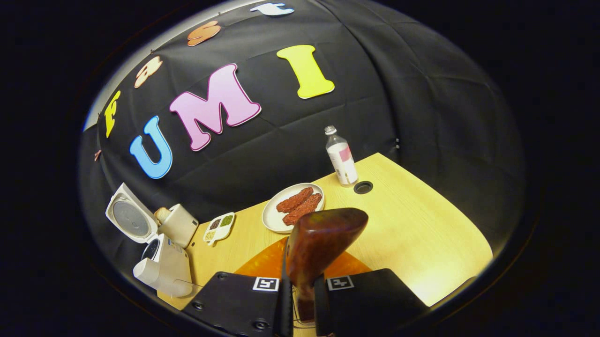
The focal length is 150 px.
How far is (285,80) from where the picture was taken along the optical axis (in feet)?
1.59

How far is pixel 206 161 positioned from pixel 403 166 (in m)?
0.99

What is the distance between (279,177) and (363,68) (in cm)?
70.5

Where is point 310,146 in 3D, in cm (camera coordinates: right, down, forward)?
(3.6, -12.2, 60.7)

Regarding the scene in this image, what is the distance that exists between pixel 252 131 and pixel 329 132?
1.067 feet

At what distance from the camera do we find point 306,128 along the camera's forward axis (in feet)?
1.89

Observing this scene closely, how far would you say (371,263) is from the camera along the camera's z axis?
19.4 centimetres

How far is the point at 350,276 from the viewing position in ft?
0.21

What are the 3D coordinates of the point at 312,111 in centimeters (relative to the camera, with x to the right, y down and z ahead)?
(4.6, -27.6, 55.4)

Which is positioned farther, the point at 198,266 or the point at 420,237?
the point at 198,266

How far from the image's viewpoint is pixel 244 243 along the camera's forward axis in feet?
1.24

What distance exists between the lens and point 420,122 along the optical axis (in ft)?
1.56

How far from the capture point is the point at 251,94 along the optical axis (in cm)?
48.5

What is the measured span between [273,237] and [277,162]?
13.67 inches

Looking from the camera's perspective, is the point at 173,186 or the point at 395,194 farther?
the point at 173,186

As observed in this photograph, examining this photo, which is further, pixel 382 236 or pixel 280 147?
pixel 280 147

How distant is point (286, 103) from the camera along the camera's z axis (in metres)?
0.52

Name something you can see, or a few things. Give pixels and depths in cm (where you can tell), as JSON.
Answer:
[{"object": "dark wooden spoon", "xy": [323, 238], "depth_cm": 5.1}, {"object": "cooker", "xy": [161, 267]}, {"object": "small bottle", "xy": [341, 157], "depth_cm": 37.4}]
